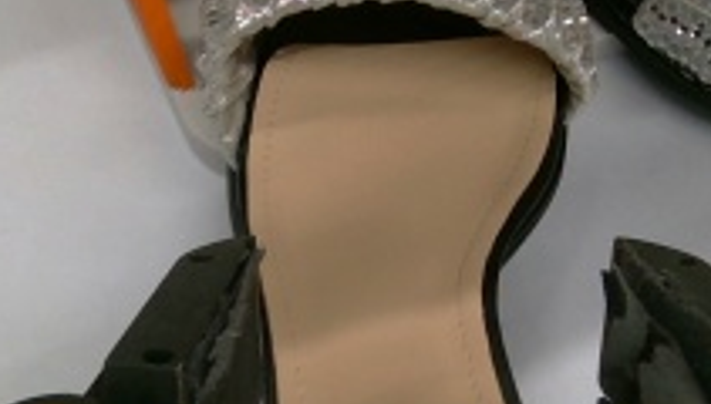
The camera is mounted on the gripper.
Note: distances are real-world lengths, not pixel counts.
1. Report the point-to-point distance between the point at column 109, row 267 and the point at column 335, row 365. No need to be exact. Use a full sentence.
The real-world distance between the point at column 109, row 267 and the point at column 335, row 365 is approximately 83 mm.
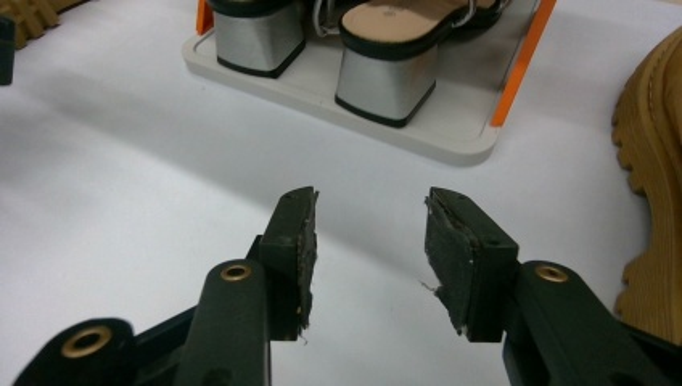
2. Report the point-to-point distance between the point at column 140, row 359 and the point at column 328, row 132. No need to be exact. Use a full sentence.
The real-world distance between the point at column 140, row 359 and the point at column 328, row 132 is approximately 181 mm.
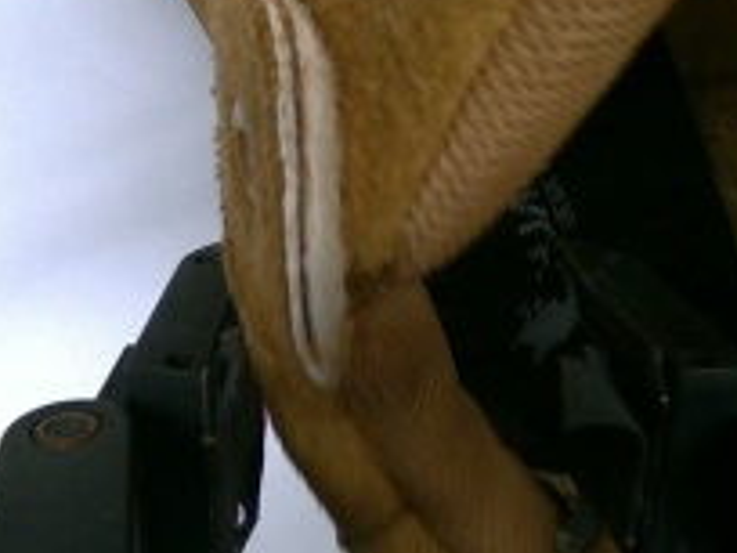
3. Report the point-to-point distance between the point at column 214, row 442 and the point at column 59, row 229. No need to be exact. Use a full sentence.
The real-world distance between the point at column 214, row 442 and the point at column 59, row 229 is approximately 148 mm.
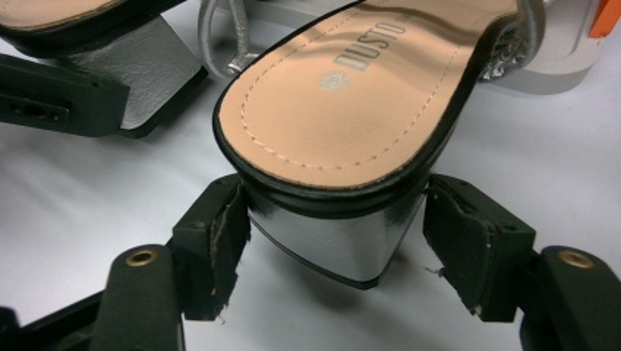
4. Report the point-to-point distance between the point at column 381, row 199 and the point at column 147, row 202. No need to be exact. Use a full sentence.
The real-world distance between the point at column 381, row 199 and the point at column 147, row 202 is approximately 118 mm.
